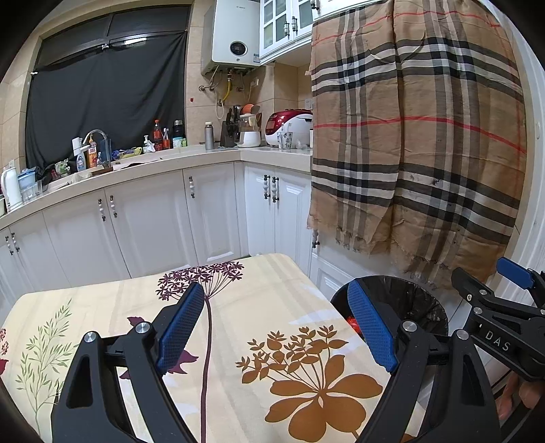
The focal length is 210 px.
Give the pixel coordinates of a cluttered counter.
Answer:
[136, 161]

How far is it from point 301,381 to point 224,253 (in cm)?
118.2

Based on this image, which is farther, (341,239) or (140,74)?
(140,74)

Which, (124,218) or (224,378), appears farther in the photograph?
(124,218)

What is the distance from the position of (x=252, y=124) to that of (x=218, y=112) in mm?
417

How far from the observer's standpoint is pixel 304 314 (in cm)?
28.4

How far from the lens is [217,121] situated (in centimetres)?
144.7

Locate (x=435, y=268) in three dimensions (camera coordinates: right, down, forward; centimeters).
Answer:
(37.3, 9.3, 37.5)

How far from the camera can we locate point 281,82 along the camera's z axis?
1.239 m

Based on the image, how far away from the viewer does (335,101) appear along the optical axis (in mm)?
488

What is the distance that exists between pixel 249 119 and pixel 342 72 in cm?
92.3

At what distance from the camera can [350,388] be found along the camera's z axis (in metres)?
0.171

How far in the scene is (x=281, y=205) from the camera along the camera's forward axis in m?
0.936

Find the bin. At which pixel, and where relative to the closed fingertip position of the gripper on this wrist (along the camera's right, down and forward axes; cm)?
[408, 293], offset (33.3, 12.7, 29.6)

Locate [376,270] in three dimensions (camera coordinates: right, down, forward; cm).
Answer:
(31.5, 12.8, 58.8)

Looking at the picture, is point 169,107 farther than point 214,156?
Yes

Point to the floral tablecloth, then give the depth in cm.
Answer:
[239, 323], 26.9 cm

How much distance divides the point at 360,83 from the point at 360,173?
9.48 inches

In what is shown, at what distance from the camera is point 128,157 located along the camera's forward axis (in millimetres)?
1168

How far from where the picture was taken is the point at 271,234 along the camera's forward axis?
3.548ft
